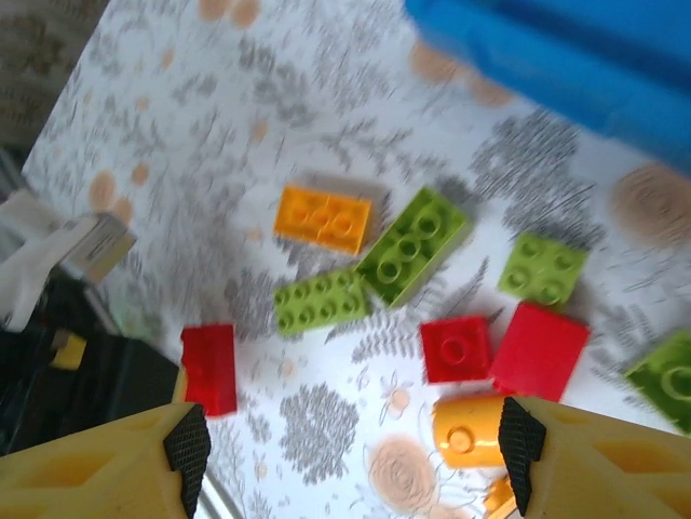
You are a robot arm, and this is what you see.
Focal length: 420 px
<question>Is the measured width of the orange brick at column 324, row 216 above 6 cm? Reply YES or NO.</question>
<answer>NO</answer>
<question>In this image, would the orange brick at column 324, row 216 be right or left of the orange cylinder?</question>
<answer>left</answer>
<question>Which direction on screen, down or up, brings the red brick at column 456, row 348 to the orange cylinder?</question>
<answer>down</answer>
